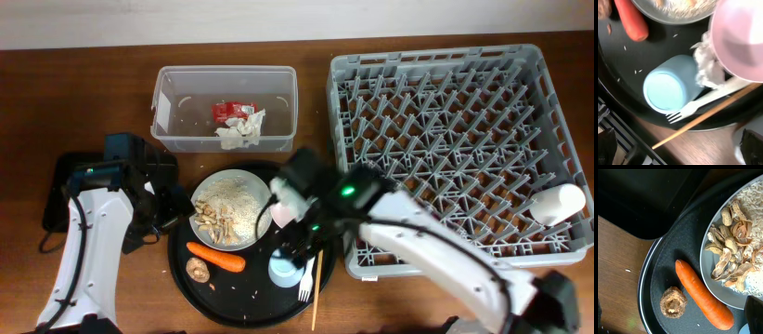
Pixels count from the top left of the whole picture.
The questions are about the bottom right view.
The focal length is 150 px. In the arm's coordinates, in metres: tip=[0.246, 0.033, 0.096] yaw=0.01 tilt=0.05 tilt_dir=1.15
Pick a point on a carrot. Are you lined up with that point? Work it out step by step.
Carrot: at (703, 295)
Going straight down, the gripper lands at: (671, 245)
Offset right in the image ≈ 0.040 m
Offset up in the image ≈ -0.059 m
Image right, in the arm's axes = (cos(yaw), sin(yaw)) = (cos(0.01), sin(0.01)) = (1.000, 0.010)
Image up, in the arm's axes = (-sin(yaw), cos(yaw)) = (-0.010, 1.000)
Move = offset right × image right + offset up × image up = 0.040 × (1.000, 0.010) + (-0.059) × (-0.010, 1.000) = (0.041, -0.059) m
Target = tip + move = (0.246, 0.033) + (0.041, -0.059) = (0.287, -0.026) m
Distance to move = √(0.041² + (-0.059)²) = 0.072 m
Lined up (within 0.02 m)? 0.072 ≥ 0.02, so no
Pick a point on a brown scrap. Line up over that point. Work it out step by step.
Brown scrap: at (673, 302)
Going straight down, the gripper lands at: (671, 245)
Offset right in the image ≈ 0.001 m
Offset up in the image ≈ -0.074 m
Image right, in the arm's axes = (cos(yaw), sin(yaw)) = (cos(0.01), sin(0.01)) = (1.000, 0.010)
Image up, in the arm's axes = (-sin(yaw), cos(yaw)) = (-0.010, 1.000)
Move = offset right × image right + offset up × image up = 0.001 × (1.000, 0.010) + (-0.074) × (-0.010, 1.000) = (0.002, -0.074) m
Target = tip + move = (0.246, 0.033) + (0.002, -0.074) = (0.248, -0.041) m
Distance to move = √(0.002² + (-0.074)²) = 0.074 m
Lined up before the move (within 0.02 m)? 0.074 ≥ 0.02, so no
